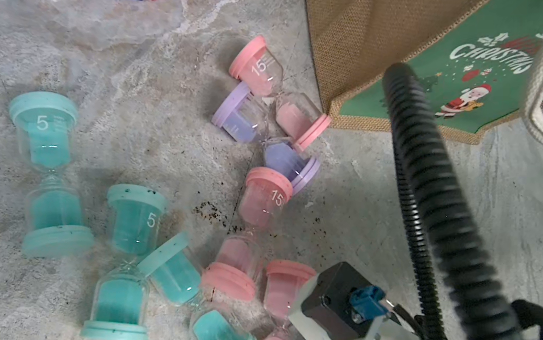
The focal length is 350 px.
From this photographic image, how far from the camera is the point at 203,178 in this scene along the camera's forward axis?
31.3cm

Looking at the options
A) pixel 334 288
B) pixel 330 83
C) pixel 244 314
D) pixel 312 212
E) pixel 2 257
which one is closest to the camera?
pixel 334 288

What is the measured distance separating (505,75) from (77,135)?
41.0 centimetres

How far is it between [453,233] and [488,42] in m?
0.320

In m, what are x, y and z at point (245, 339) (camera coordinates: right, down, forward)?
(-0.020, 0.118, 0.248)

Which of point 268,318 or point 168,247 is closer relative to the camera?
point 168,247

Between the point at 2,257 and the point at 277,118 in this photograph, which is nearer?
the point at 2,257

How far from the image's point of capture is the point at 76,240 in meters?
0.210

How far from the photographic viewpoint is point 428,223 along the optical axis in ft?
0.258

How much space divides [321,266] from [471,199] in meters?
0.254

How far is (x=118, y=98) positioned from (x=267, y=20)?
0.194 m

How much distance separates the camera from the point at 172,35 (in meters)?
0.348

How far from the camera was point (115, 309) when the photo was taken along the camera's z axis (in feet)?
0.696

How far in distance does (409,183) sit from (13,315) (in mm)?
256

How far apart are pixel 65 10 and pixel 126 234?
19.7 centimetres

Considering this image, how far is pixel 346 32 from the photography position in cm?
38.8

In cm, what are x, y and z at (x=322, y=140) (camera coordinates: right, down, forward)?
(5.3, -2.7, 39.5)

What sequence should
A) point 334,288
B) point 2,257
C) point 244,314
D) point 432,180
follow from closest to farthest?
point 432,180 → point 334,288 → point 2,257 → point 244,314

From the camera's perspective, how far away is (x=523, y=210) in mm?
529

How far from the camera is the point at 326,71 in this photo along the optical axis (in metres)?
0.409

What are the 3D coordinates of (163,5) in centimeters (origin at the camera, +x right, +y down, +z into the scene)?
(-10.7, -14.7, 35.5)

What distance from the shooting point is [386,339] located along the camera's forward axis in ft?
0.619

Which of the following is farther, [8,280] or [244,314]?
[244,314]
